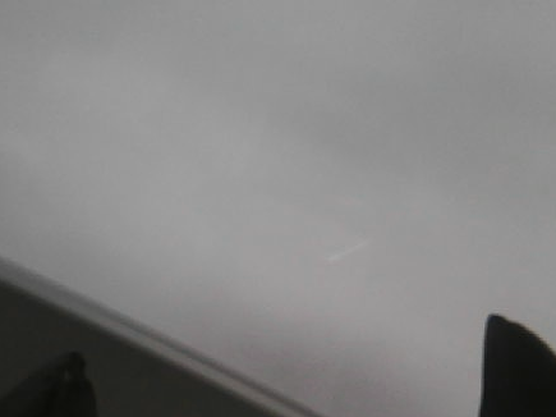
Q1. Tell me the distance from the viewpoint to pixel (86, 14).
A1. 0.351 m

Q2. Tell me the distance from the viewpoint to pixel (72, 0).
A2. 0.351 m

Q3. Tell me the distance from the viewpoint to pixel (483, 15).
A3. 0.277 m

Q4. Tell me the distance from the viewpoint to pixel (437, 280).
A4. 0.340 m

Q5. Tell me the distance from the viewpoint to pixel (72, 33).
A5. 0.361 m

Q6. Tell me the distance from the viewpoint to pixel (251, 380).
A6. 0.430 m

